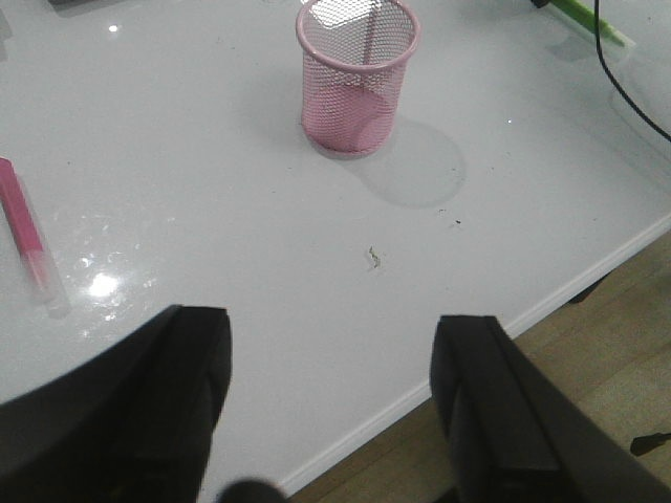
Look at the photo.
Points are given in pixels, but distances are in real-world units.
As the crow flies, pixel (578, 102) to pixel (517, 264) is 0.195 meters.
Relative to the camera, pixel (578, 102) sits at a depth of 0.486 meters.
The range from the camera to pixel (517, 264) is 0.392 meters.
The range from the camera to pixel (343, 452) is 0.318 meters.
Pixel (336, 409) appears at a camera distance of 0.330 meters.
